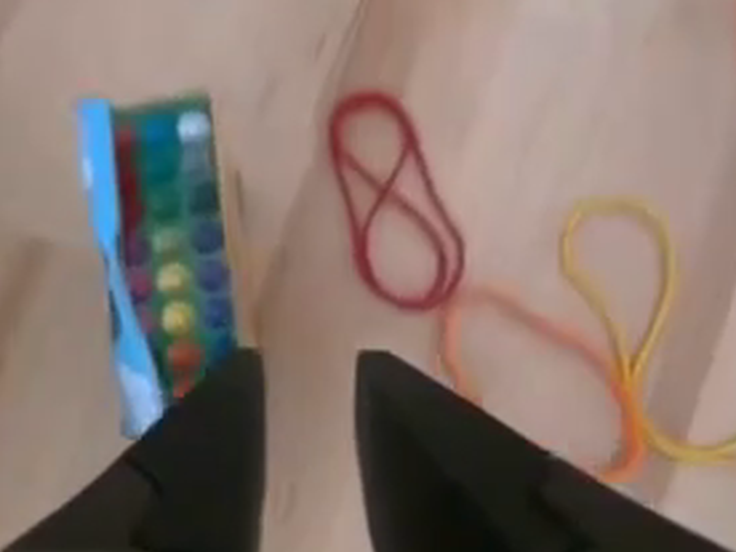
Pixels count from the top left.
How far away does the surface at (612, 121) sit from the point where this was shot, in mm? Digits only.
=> 291
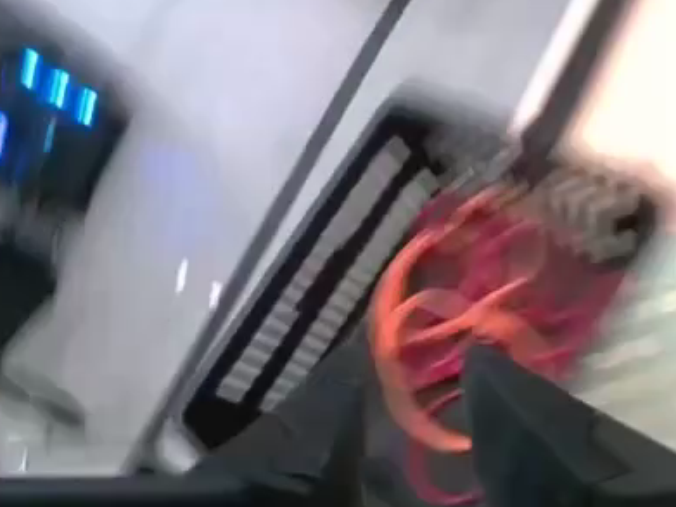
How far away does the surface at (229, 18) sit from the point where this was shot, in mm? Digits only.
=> 2192
